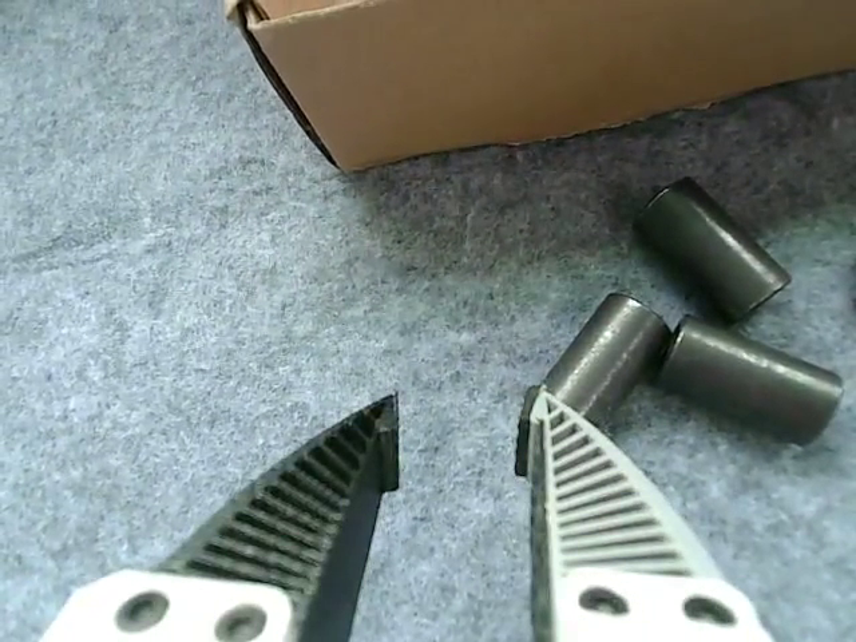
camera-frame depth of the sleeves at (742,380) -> 12.4 centimetres
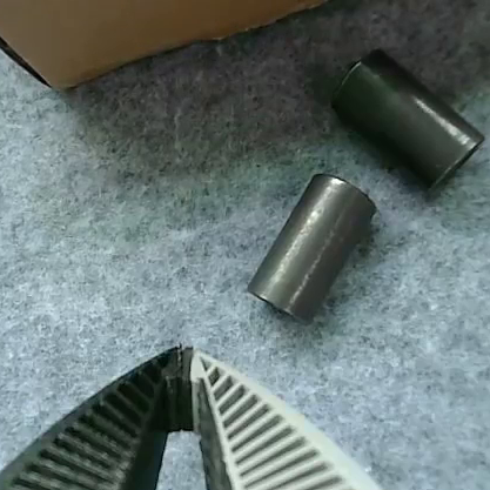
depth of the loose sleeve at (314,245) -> 12.2 centimetres
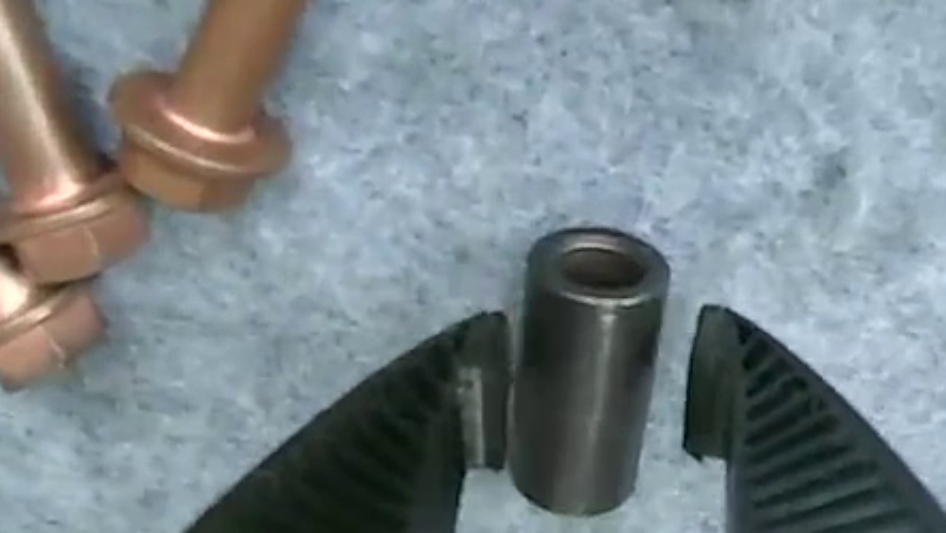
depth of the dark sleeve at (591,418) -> 11.2 centimetres
